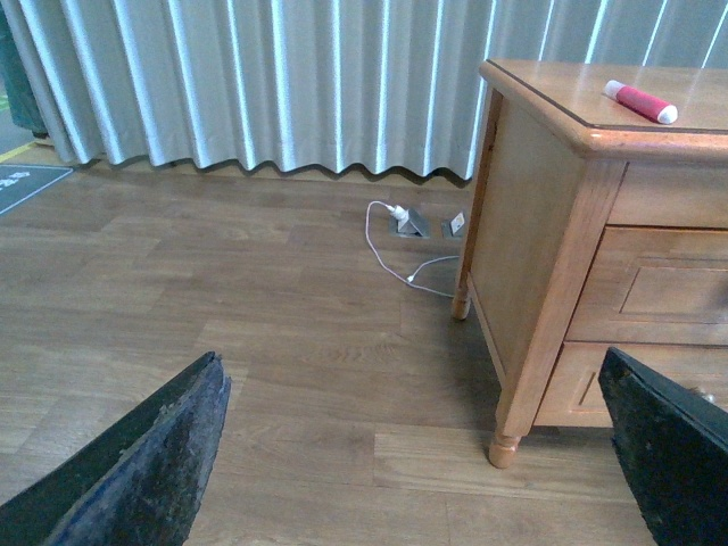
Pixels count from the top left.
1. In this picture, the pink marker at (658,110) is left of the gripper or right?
Right
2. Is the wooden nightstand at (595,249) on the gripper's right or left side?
Right
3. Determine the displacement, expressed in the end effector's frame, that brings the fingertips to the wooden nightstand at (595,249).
Right by 22.5 centimetres, then down by 13.5 centimetres, then forward by 33.1 centimetres
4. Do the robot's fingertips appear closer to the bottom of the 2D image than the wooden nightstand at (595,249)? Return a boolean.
True
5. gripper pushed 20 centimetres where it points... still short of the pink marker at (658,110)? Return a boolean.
True
